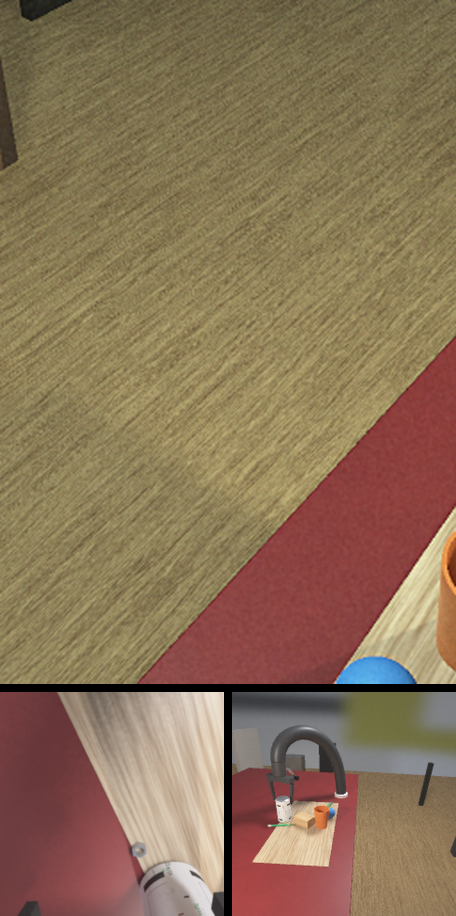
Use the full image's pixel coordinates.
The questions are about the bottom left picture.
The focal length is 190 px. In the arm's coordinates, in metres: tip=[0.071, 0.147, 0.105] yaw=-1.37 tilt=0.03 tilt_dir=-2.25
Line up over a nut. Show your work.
Nut: at (141, 852)
Where the gripper would land: (122, 843)
Offset right in the picture ≈ 0.018 m
Offset up in the picture ≈ -0.009 m
Picture right, in the arm's axes = (cos(yaw), sin(yaw)) = (cos(-1.37), sin(-1.37)) = (0.199, -0.980)
Picture up, in the arm's axes = (-sin(yaw), cos(yaw)) = (0.980, 0.199)
Move = offset right × picture right + offset up × picture up = 0.018 × (0.199, -0.980) + (-0.009) × (0.980, 0.199) = (-0.005, -0.019) m
Target = tip + move = (0.071, 0.147) + (-0.005, -0.019) = (0.066, 0.128) m
Distance to move = √((-0.005)² + (-0.019)²) = 0.01965 m
Lined up before the move (within 0.02 m)? 0.01965 < 0.02, so yes
